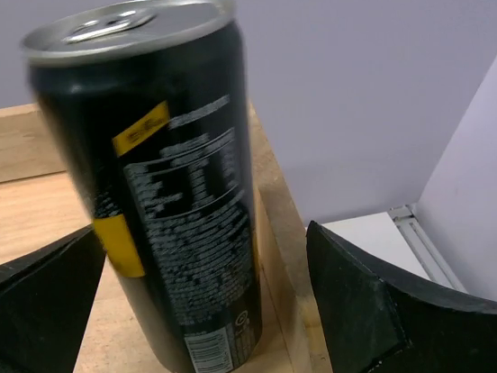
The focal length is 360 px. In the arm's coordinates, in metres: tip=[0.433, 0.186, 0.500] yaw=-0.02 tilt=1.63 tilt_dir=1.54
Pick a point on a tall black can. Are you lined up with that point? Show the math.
Tall black can: pixel (139, 81)
Spot straight below the gripper: (218, 298)
Offset right in the picture ≈ -0.005 m
Offset up in the picture ≈ -0.016 m, ignoring height (the point only appears above the landing spot because of the viewpoint)
Picture right, in the arm's axes = (cos(yaw), sin(yaw)) = (cos(-0.02), sin(-0.02)) = (1.000, -0.020)
Picture up, in the arm's axes = (-sin(yaw), cos(yaw)) = (0.020, 1.000)
Move = offset right × picture right + offset up × picture up = -0.005 × (1.000, -0.020) + (-0.016) × (0.020, 1.000) = (-0.005, -0.016) m
Goal = tip + move = (0.433, 0.186) + (-0.005, -0.016) = (0.428, 0.170) m
Length of the move = √((-0.005)² + (-0.016)²) = 0.017 m
Lined up (within 0.02 m)? 0.017 < 0.02, so yes
